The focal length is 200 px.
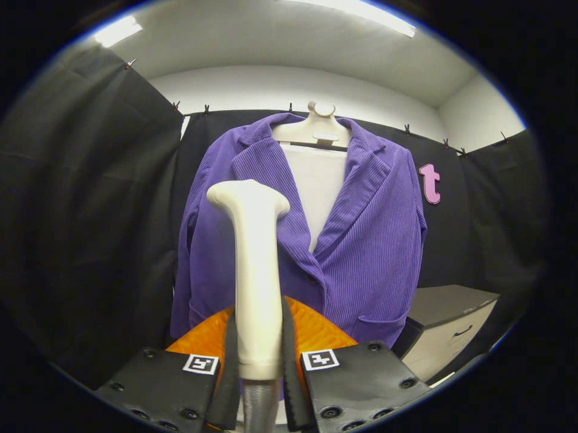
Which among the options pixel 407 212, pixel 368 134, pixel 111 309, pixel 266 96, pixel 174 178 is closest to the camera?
pixel 407 212

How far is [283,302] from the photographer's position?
12.0cm

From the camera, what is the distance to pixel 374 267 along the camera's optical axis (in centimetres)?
27.1

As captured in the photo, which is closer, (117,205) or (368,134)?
(368,134)

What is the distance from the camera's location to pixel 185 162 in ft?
3.332

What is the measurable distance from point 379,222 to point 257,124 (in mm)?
289

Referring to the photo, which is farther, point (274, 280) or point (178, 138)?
point (178, 138)

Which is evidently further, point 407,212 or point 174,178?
point 174,178

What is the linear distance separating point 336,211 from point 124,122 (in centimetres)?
95.8

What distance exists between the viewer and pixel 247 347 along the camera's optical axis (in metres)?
0.079

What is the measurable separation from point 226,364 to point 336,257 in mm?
230

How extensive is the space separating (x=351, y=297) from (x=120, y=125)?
1.042 meters

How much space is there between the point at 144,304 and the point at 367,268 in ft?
3.298

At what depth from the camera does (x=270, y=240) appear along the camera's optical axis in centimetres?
13.9

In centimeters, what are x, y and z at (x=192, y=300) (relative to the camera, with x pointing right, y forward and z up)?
(-14.0, 24.2, -14.5)

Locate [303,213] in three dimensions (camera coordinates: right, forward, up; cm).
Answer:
(2.1, 28.4, 0.6)

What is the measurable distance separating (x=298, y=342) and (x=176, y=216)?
1055mm

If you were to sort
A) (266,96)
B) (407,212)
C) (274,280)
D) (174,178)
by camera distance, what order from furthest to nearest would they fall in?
(266,96)
(174,178)
(407,212)
(274,280)

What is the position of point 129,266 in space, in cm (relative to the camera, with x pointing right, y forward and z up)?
(-69.6, 63.5, -25.0)

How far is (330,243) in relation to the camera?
27.0 cm

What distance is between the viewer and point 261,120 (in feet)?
1.115

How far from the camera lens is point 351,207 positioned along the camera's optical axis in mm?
292

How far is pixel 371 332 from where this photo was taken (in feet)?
0.786
